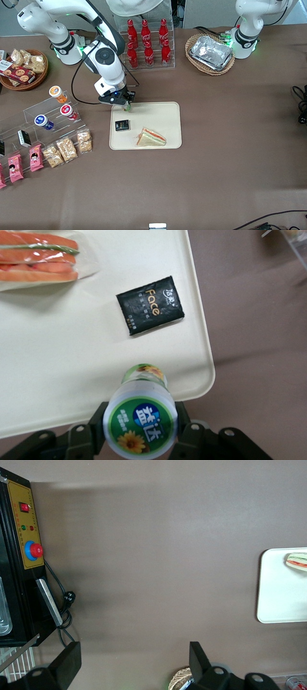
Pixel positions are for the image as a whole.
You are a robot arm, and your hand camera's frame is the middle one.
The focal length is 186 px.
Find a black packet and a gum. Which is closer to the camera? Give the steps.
Black packet: pixel (149, 306), depth ≈ 22.6 cm
Gum: pixel (139, 421), depth ≈ 12.7 cm
Compare the depths: 12.7 < 22.6
Closer to the camera: gum
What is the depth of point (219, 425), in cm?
27.3
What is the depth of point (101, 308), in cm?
25.5
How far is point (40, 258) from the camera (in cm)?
19.4
